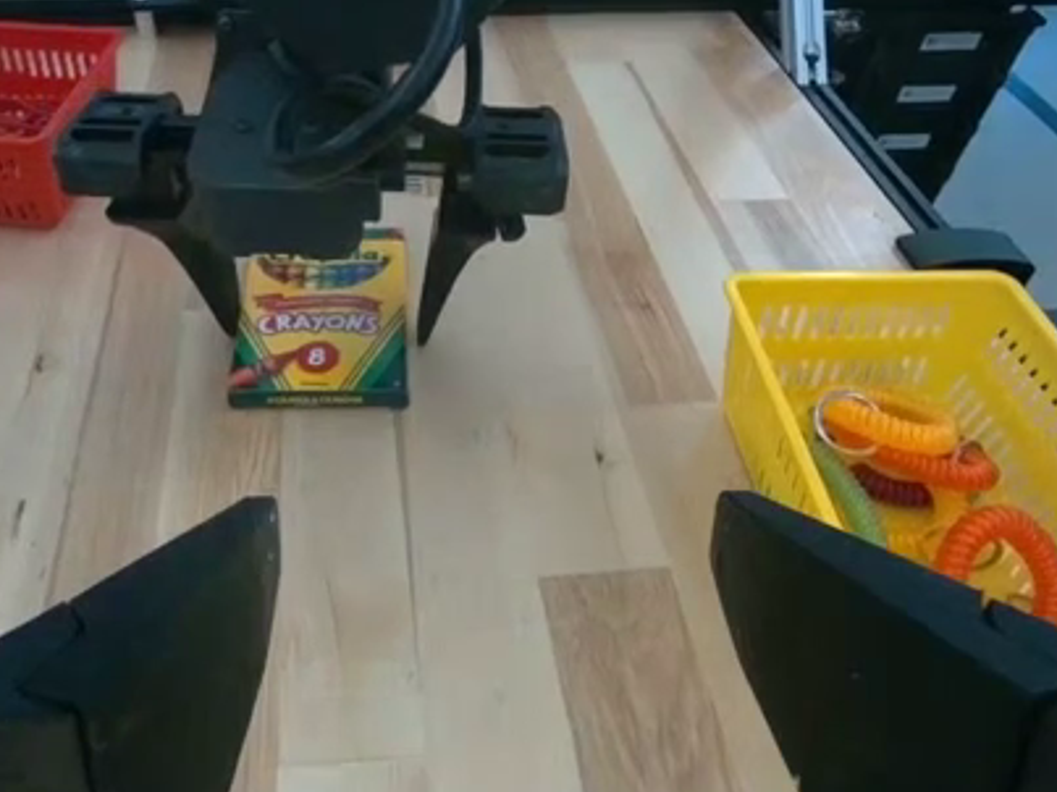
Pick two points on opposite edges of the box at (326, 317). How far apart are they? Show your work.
Real size ≈ 7.2 cm
Edge pixels: (239, 317), (407, 317)
Size in pixels = 407 − 239 = 168 px
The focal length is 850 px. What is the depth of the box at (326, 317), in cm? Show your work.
Distance = focal length × real size ÷ size in pixels = 850 × 7.2 ÷ 168 = 36.4 cm
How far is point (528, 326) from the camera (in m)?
0.377
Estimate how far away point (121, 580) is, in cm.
7.8
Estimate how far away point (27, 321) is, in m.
0.372
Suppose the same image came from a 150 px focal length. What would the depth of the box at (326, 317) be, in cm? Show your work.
Distance = focal length × real size ÷ size in pixels = 150 × 7.2 ÷ 168 = 6.4 cm
